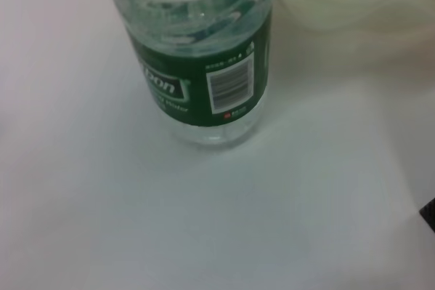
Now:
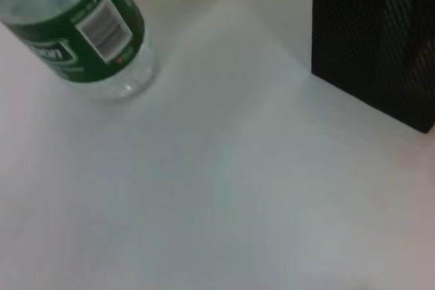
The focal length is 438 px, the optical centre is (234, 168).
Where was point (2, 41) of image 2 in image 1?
[105, 27]
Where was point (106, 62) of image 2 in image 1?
[213, 113]
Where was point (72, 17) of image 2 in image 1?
[208, 64]
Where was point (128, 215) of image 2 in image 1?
[161, 279]
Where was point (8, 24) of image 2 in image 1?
[136, 41]
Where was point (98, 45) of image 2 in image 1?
[216, 96]
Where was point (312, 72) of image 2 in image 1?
[421, 210]
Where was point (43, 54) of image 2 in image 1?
[155, 81]
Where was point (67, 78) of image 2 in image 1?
[164, 109]
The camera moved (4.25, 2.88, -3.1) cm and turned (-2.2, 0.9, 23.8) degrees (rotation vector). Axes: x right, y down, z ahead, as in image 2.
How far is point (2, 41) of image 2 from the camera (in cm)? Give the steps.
Same point in image 1: (105, 27)
Lens distortion: small
With the camera's turn undone = (105, 27) rotated by (2.2, -0.9, -23.8) degrees = (46, 75)
Parallax in x = 46 - 2 = 44 px
Pixels from centre = 46 - 234 = -188 px
Depth = (focal length × move right - pixels from centre × move ahead) / parallax = (438 × 4.25 - (-188) × (-3.1)) / 44 = (1861.5 - 582.8) / 44 = 1278.7 / 44 = 29.1 cm
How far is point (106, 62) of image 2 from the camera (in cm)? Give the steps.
Same point in image 1: (213, 113)
Lens distortion: small
With the camera's turn undone = (213, 113) rotated by (2.2, -0.9, -23.8) degrees = (182, 111)
Parallax in x = 182 - 106 = 76 px
Pixels from centre = 182 - 234 = -52 px
Depth = (focal length × move right - pixels from centre × move ahead) / parallax = (438 × 4.25 - (-52) × (-3.1)) / 76 = (1861.5 - 161.2) / 76 = 1700.3 / 76 = 22.4 cm
